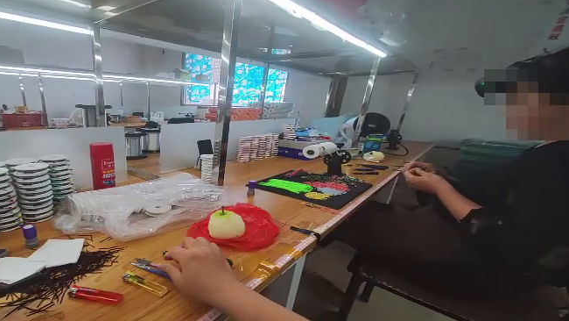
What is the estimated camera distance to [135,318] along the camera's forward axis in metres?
0.313

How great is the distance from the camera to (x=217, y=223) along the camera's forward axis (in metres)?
0.539

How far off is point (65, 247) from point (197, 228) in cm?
26.3

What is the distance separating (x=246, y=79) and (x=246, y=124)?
9.573ft

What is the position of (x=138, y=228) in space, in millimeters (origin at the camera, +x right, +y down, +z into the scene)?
(-280, 182, 489)

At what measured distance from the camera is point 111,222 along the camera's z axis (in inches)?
18.09

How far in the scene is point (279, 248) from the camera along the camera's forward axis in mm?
579

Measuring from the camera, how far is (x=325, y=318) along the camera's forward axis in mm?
1221

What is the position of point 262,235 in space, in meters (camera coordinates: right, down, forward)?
(-0.046, 0.206, 0.587)

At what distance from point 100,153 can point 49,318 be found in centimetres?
52.9

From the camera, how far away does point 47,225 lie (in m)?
0.454

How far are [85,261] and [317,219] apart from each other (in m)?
0.544

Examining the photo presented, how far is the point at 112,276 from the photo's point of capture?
1.233 feet

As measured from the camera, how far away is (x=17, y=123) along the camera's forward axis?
6.915 ft

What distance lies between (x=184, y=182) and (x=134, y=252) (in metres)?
0.297

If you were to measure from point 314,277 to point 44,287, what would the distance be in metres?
1.302

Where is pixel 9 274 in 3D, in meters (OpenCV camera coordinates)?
(-0.413, 0.238, 0.314)

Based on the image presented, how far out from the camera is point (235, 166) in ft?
5.232
